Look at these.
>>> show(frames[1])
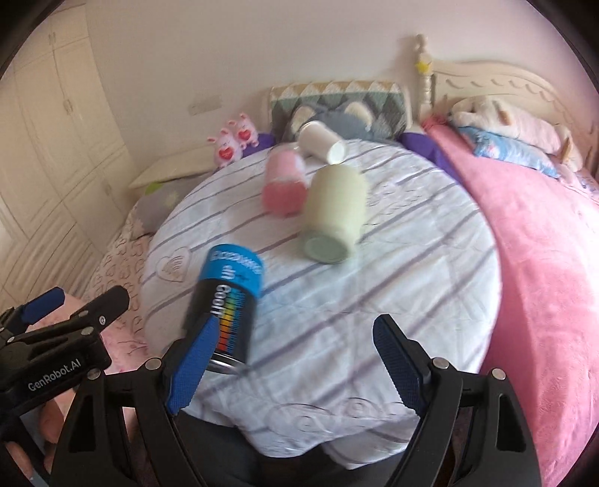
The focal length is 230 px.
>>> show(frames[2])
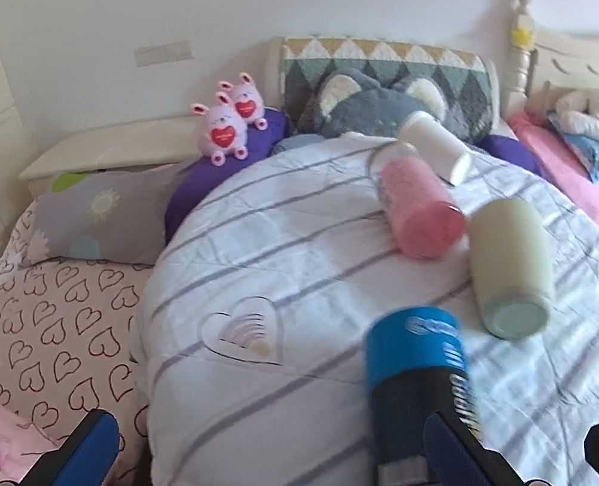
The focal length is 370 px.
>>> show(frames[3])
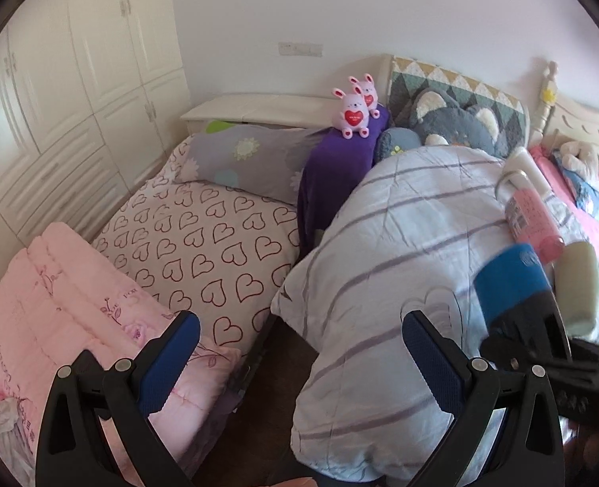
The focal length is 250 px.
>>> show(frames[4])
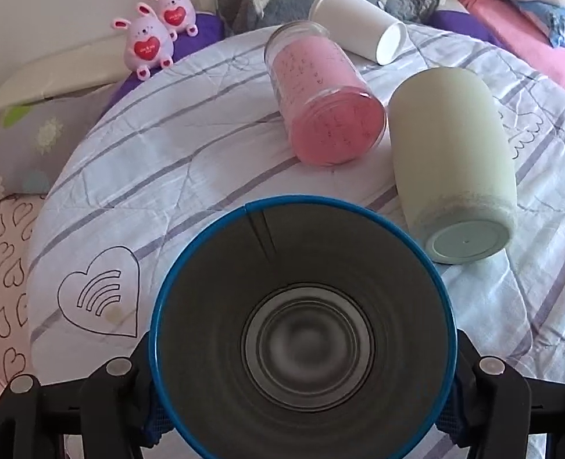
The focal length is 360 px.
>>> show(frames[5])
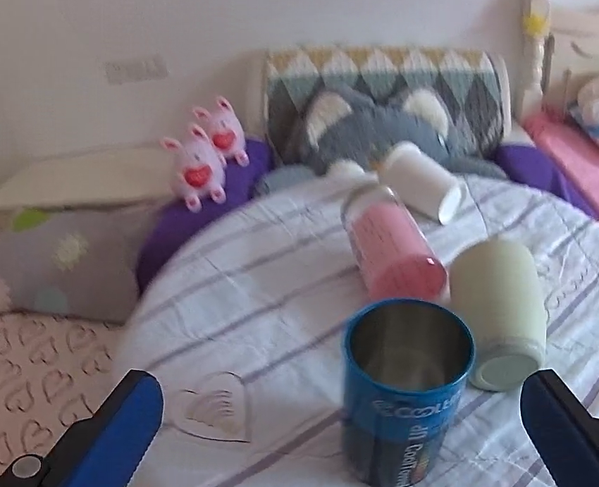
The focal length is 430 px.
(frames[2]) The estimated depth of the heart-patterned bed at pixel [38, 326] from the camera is 81.3 centimetres.
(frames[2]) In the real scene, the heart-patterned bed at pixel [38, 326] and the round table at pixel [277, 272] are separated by 87.3 centimetres, point to point.
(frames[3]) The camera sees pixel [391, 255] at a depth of 22.7 centimetres.
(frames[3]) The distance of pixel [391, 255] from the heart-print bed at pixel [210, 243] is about 70.0 centimetres.
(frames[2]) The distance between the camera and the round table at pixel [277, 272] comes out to 31.8 centimetres.
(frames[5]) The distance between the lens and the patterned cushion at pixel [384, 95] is 109.9 centimetres.
